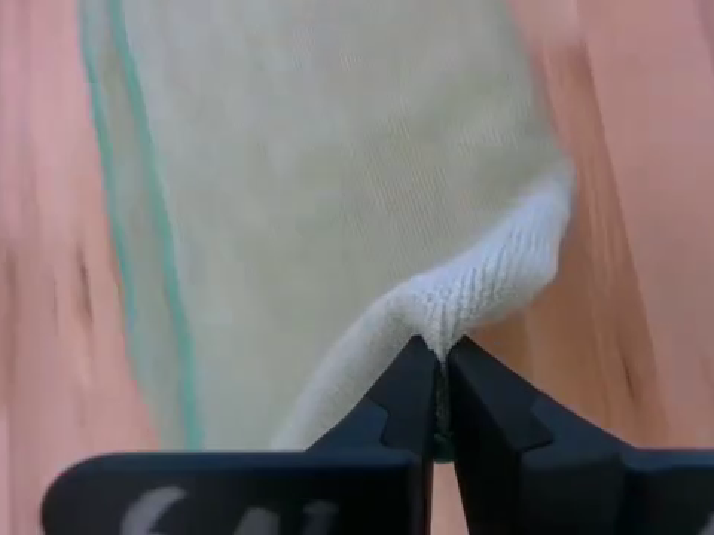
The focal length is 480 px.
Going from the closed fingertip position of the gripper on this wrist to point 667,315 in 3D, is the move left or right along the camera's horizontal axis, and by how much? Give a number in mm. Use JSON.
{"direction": "right", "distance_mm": 94}

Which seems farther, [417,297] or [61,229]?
[61,229]

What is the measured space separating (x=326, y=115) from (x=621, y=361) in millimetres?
158

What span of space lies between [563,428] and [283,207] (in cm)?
17.5

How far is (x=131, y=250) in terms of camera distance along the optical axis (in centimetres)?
24.2

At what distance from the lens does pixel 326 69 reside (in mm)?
219

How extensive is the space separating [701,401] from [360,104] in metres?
0.176

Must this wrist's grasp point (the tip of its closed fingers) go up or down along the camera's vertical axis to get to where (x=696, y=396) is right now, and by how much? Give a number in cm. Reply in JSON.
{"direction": "down", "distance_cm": 2.5}

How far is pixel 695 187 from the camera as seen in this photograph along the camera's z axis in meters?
0.167

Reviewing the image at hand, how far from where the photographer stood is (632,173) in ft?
0.572

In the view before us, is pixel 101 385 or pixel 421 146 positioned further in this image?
pixel 101 385

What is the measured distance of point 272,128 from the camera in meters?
0.225

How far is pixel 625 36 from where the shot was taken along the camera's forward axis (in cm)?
18.0

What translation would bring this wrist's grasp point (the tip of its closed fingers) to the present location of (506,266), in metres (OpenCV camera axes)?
(0.018, -0.020, 0.006)

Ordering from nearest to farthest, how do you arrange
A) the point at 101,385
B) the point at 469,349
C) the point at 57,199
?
the point at 469,349
the point at 101,385
the point at 57,199

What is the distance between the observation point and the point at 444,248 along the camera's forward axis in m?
0.194

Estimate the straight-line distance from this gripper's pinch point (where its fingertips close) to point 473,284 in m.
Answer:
0.019

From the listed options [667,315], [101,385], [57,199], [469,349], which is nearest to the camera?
[469,349]

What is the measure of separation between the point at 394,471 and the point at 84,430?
0.252m

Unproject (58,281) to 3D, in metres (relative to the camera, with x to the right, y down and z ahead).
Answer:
(-0.151, 0.007, 0.254)

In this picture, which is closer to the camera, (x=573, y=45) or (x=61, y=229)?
(x=573, y=45)

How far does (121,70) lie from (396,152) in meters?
0.156

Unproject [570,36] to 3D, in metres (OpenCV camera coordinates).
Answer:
(0.085, -0.093, 0.187)

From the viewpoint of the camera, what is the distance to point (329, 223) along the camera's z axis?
0.211 m

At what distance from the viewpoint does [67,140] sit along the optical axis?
263mm

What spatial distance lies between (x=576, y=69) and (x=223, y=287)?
0.576ft

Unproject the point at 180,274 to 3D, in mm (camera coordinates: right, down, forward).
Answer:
(-82, 3, 232)
